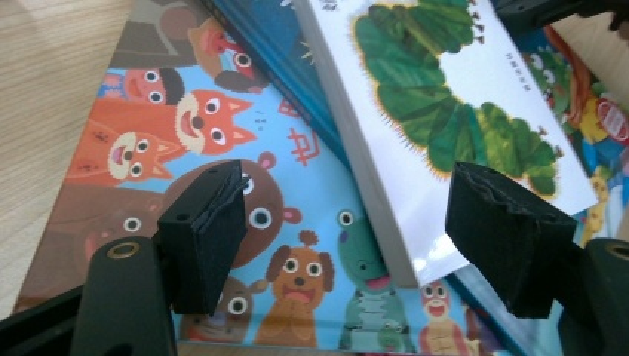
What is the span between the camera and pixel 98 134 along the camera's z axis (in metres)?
0.12

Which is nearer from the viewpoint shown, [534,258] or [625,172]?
[534,258]

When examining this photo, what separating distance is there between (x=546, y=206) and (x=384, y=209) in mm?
66

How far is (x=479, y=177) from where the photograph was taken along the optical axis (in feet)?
0.28

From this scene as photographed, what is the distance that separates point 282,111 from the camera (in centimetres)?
14.8

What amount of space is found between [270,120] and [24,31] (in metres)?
0.11

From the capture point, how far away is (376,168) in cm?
13.2

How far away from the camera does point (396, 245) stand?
0.13 meters

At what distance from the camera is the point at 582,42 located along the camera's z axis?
12.15 inches

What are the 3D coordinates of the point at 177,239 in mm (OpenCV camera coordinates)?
(-29, 13, 68)

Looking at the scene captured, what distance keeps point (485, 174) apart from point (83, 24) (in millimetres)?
182

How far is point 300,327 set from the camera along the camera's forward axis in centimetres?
12.2

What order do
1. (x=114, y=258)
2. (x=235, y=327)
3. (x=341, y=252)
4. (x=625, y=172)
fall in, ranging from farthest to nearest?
(x=625, y=172) → (x=341, y=252) → (x=235, y=327) → (x=114, y=258)

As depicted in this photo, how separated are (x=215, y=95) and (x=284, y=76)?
0.03m

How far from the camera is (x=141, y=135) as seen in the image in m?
0.12

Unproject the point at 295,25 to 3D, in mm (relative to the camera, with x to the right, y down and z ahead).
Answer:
(-9, -74, 156)

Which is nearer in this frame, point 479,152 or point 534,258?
point 534,258

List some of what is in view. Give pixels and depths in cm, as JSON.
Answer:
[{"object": "white caterpillar book", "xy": [444, 95], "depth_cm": 15.6}]
